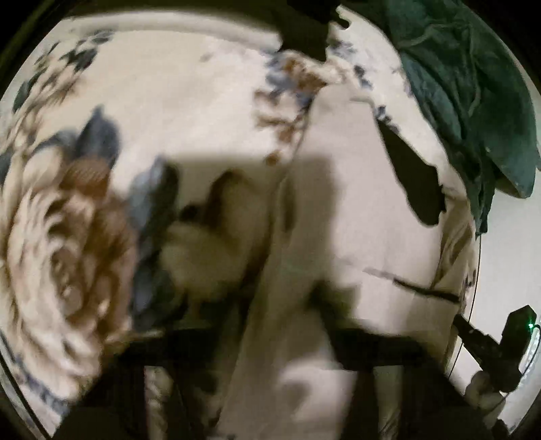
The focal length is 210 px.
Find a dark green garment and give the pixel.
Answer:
(473, 88)

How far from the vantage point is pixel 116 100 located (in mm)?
74

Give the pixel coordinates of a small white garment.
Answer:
(344, 210)
